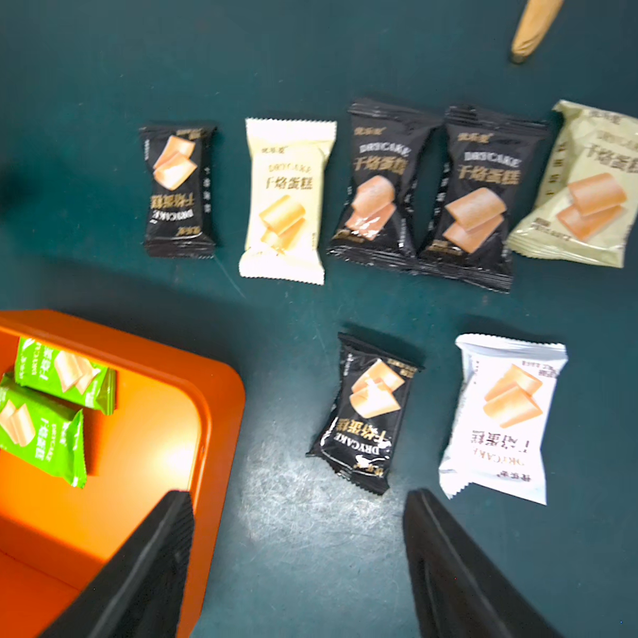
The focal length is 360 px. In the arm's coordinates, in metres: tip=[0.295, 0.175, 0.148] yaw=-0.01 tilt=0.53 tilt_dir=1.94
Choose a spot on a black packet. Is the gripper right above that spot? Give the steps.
Black packet: pixel (370, 411)
Where the gripper would land: (328, 406)
Gap right in the picture ≈ 0.026 m
Gap up in the picture ≈ 0.002 m
Picture right, in the arm's axes = (cos(yaw), sin(yaw)) = (cos(-0.01), sin(-0.01)) = (1.000, -0.010)
Picture up, in the arm's axes = (-sin(yaw), cos(yaw)) = (0.010, 1.000)
Move = gap right × picture right + gap up × picture up = 0.026 × (1.000, -0.010) + 0.002 × (0.010, 1.000) = (0.026, 0.002) m
Target = tip + move = (0.295, 0.175) + (0.026, 0.002) = (0.321, 0.177) m
Length of the move = √(0.026² + 0.002²) = 0.026 m
Lined up (within 0.02 m)? 0.026 ≥ 0.02, so no
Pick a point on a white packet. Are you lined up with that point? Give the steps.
White packet: pixel (502, 417)
Where the gripper would land: (328, 406)
Gap right in the picture ≈ 0.098 m
Gap up in the picture ≈ 0.002 m
Picture right, in the arm's axes = (cos(yaw), sin(yaw)) = (cos(-0.01), sin(-0.01)) = (1.000, -0.010)
Picture up, in the arm's axes = (-sin(yaw), cos(yaw)) = (0.010, 1.000)
Move = gap right × picture right + gap up × picture up = 0.098 × (1.000, -0.010) + 0.002 × (0.010, 1.000) = (0.098, 0.001) m
Target = tip + move = (0.295, 0.175) + (0.098, 0.001) = (0.393, 0.176) m
Length of the move = √(0.098² + 0.001²) = 0.098 m
Lined up (within 0.02 m)? 0.098 ≥ 0.02, so no
